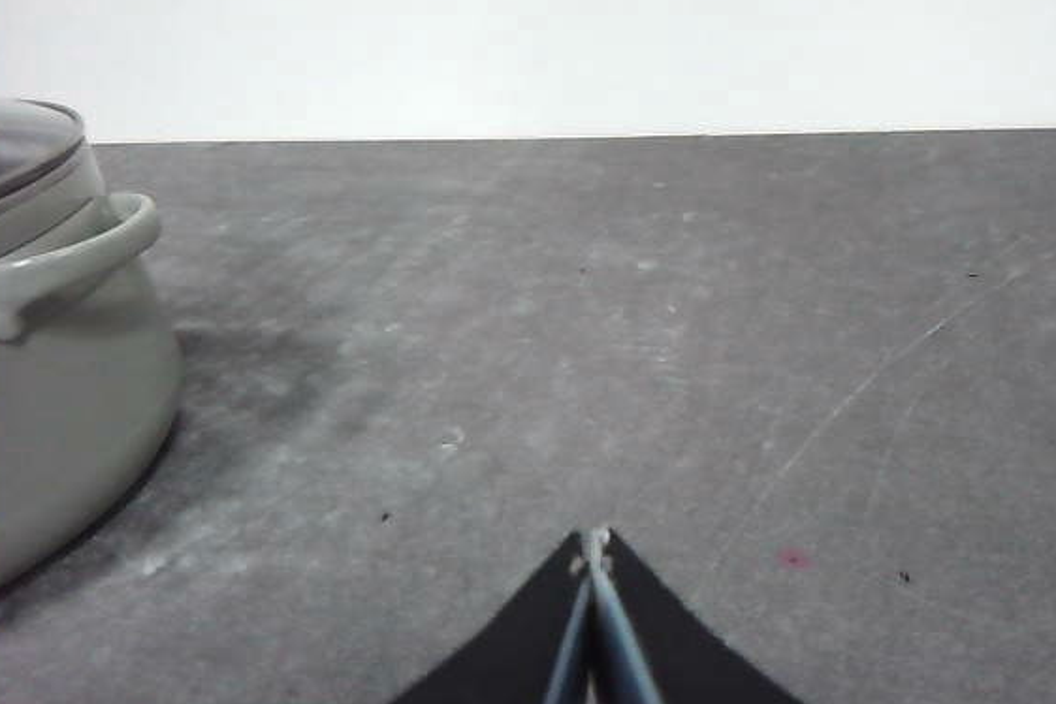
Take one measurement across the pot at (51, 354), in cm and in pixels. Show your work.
Physical size: about 16.8 cm
Edges: (79, 117), (79, 537)
Apparent size = 537 - 117 = 420 px
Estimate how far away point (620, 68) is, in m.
0.740
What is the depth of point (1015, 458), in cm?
33.9
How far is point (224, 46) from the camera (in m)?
0.801
